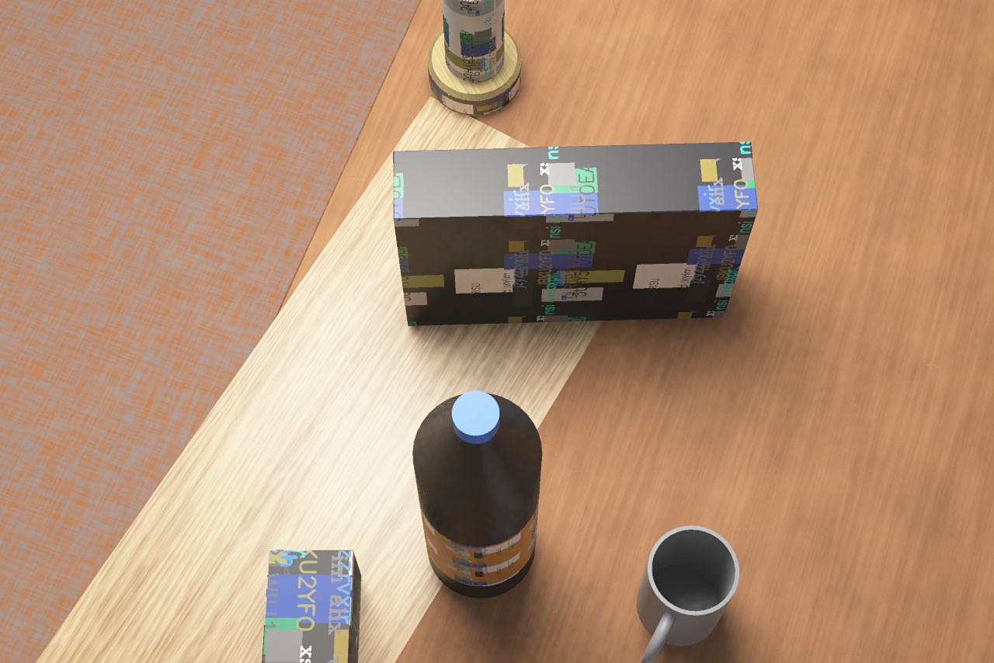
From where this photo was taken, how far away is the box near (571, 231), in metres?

1.21 m

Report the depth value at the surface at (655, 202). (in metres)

1.19 m

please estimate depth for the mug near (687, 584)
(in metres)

1.28 m

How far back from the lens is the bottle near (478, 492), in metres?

1.05 m

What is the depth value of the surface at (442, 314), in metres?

1.35 m

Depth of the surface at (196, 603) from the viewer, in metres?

1.27 m

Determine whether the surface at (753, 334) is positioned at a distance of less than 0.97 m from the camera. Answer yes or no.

no

